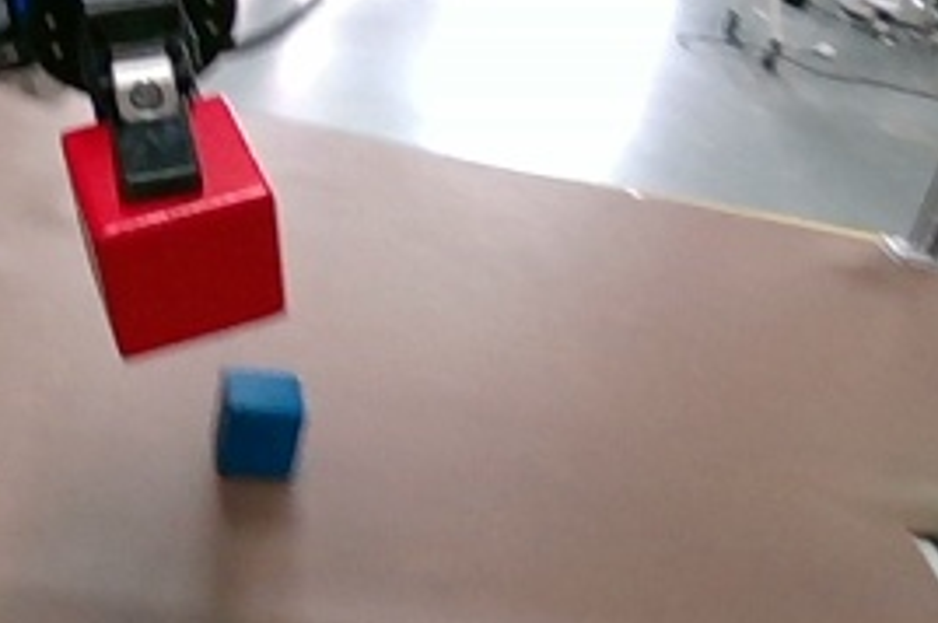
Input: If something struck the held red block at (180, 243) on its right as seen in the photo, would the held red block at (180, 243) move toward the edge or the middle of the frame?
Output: the edge
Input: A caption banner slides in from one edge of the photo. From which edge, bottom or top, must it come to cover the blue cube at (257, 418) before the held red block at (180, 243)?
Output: bottom
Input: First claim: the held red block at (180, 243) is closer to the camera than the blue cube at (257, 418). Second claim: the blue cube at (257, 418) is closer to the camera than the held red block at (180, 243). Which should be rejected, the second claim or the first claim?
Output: the second claim
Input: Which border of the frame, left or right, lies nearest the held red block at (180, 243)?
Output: left
